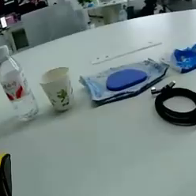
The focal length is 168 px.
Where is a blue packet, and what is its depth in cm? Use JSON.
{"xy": [189, 56], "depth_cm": 45.0}
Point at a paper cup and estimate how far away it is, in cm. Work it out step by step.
Location: (58, 88)
Endpoints: (44, 91), (71, 88)
Size in the image = √((71 - 44)² + (91 - 88)²) = 27 px
Actual size ≈ 5.8 cm
Depth = focal length × actual size / size in the image = 168 × 5.8 / 27 = 36.1 cm
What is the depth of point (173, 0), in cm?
235.7
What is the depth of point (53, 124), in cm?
33.8
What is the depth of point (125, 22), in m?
1.092
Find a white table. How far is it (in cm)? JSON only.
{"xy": [92, 147], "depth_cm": 26.8}
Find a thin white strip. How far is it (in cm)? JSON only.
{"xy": [126, 51], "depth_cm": 60.5}
